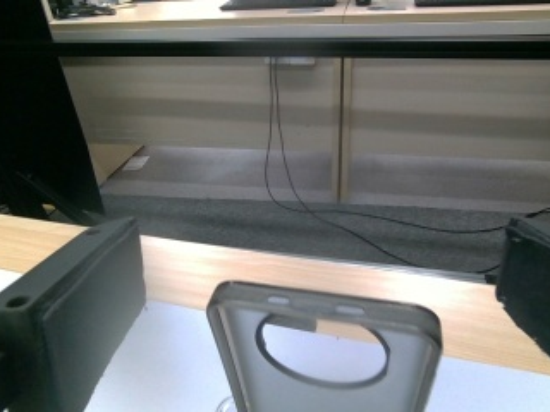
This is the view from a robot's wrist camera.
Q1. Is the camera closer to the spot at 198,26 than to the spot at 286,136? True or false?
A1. true

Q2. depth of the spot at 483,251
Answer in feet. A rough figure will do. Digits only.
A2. 4

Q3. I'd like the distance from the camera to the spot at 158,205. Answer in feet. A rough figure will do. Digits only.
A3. 6

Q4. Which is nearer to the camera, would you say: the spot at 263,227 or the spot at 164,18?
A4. spot at 164,18

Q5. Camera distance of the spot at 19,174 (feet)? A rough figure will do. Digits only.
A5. 5

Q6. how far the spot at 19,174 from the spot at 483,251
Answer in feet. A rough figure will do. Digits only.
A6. 6

